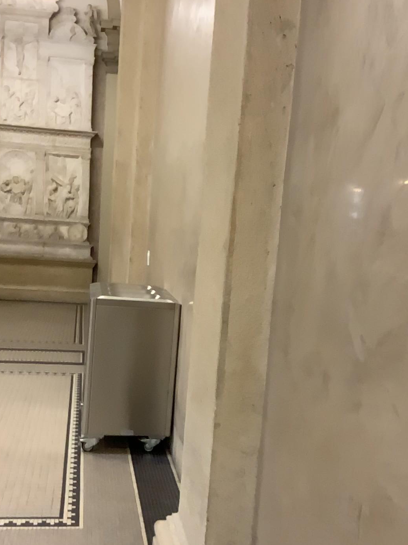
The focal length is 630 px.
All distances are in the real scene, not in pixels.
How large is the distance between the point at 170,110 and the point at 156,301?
1.42m

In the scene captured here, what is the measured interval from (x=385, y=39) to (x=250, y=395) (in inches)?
46.7

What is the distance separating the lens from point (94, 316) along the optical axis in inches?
153

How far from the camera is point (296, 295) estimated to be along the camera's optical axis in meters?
1.91

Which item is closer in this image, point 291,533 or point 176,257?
point 291,533

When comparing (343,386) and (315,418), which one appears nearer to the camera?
(343,386)

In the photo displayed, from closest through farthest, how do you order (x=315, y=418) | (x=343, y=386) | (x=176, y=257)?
(x=343, y=386)
(x=315, y=418)
(x=176, y=257)

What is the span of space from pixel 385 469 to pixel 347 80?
0.95 m

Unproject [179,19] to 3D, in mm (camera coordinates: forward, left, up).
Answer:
(4415, 168, 1731)

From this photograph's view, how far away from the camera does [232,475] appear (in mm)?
2142

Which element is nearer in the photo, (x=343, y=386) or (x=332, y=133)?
(x=343, y=386)

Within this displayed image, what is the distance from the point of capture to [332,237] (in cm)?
167

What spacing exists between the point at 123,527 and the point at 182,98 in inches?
103

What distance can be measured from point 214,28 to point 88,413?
251 cm

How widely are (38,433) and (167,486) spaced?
1153 millimetres

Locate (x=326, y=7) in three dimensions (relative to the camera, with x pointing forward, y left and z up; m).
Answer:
(1.81, -0.34, 0.74)

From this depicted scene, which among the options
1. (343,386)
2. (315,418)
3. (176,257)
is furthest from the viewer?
(176,257)

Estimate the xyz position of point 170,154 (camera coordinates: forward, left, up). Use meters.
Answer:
(4.35, 0.23, 0.80)

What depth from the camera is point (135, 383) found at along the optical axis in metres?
4.06

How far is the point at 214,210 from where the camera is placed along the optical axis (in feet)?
7.22

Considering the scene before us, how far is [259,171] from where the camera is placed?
2.07m

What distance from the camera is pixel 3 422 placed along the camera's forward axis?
4385mm

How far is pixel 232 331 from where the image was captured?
209 centimetres
